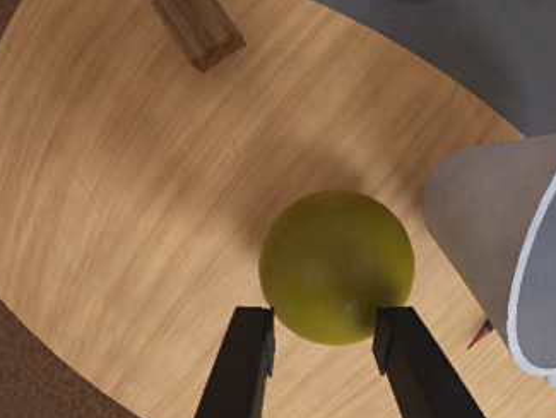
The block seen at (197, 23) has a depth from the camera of 12.0 cm.
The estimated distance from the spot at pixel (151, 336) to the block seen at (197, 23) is 18.4 cm.
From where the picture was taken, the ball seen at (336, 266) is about 9.8 cm away.
